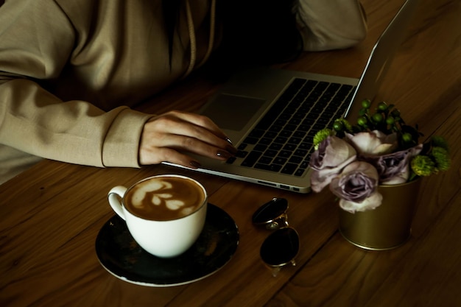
- The coffee cup @ column 162, row 213 less wide than 0.17 meters? Write 1 for yes and 0 for no.
- 1
- Roughly how long would you say the gold pot is?
- Estimated 0.100 meters.
- What's the actual width across the flower arrangement?
- Roughly 0.139 meters.
- What's the biggest dimension of the black saucer @ column 172, row 268?
- Around 0.154 meters long.
- what depth is the laptop keyboard at
- Roughly 1.324 meters.
